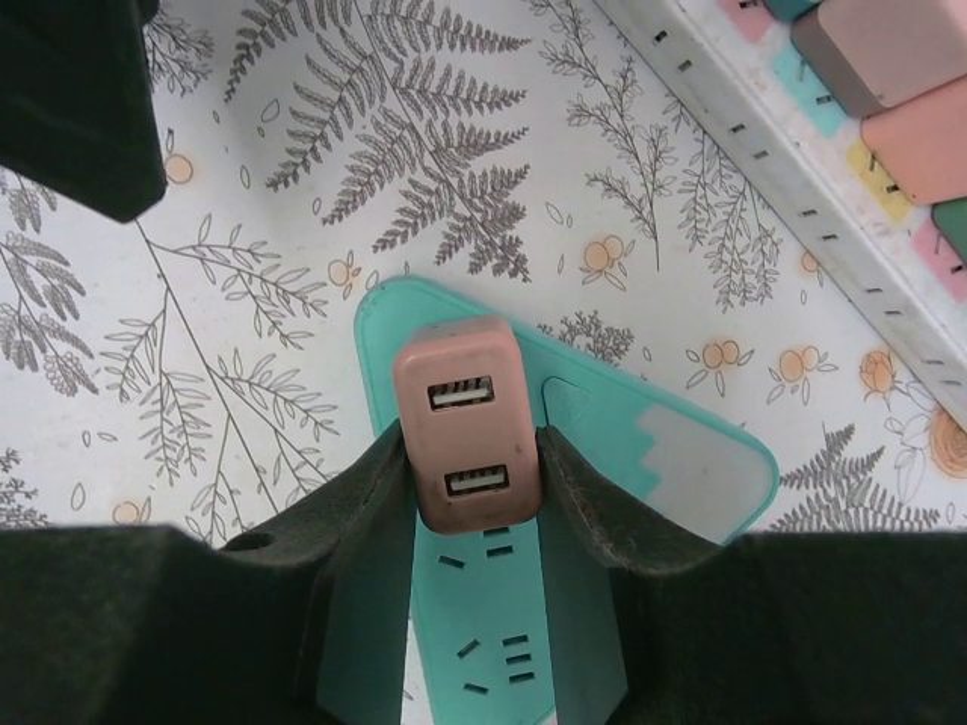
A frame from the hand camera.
To line up with the white power strip, the gripper must shift right.
In the gripper's forward direction, the gap from the tips to the white power strip measures 12 cm.
In this image, the depth of the pink plug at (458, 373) is roughly 11 cm.
